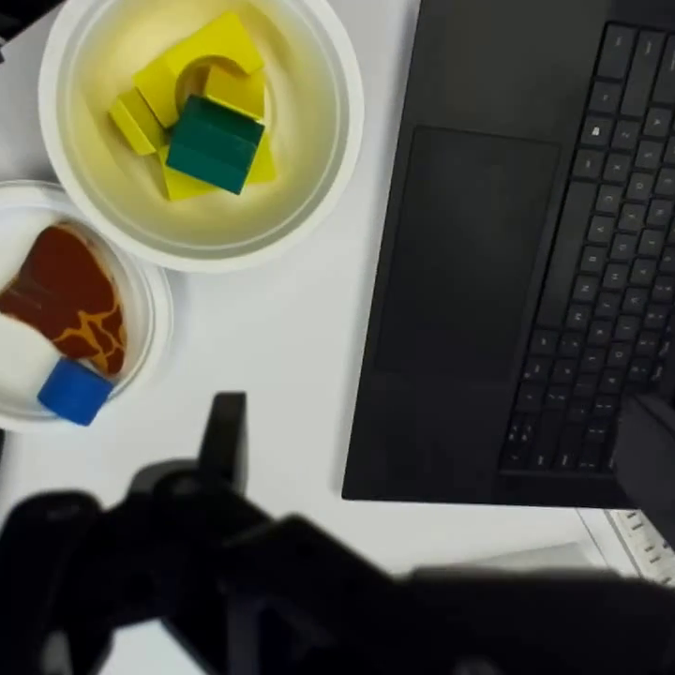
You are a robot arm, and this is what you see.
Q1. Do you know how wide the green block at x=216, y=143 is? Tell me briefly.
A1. About 1.7 inches across.

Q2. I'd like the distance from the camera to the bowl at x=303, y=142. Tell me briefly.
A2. It's 14.9 inches away.

